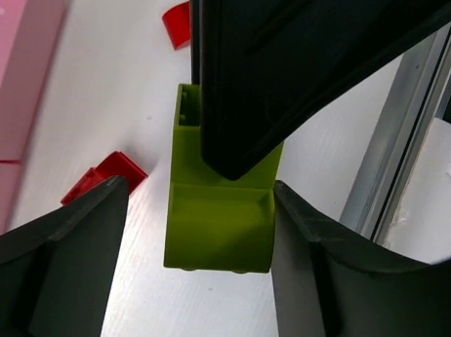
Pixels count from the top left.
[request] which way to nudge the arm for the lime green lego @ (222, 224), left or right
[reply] right
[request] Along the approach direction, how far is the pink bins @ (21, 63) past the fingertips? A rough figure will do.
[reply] approx. 14 centimetres
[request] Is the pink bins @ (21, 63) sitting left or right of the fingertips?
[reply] left
